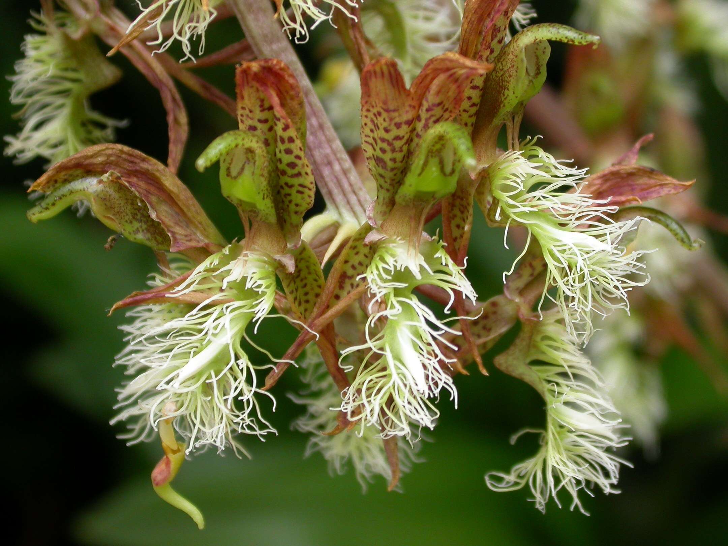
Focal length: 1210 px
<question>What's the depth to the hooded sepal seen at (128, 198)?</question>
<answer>15.4 centimetres</answer>
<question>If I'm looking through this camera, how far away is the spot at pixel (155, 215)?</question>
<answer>15.3 centimetres</answer>
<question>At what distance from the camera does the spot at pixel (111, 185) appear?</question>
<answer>15.3 centimetres</answer>
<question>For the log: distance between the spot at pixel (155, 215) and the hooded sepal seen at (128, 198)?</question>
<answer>0.4 centimetres</answer>
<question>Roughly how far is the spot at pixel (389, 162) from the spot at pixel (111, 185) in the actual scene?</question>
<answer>3.5 centimetres</answer>
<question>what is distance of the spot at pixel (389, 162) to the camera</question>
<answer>14.9 centimetres</answer>
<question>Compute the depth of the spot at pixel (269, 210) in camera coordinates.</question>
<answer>14.9 centimetres</answer>
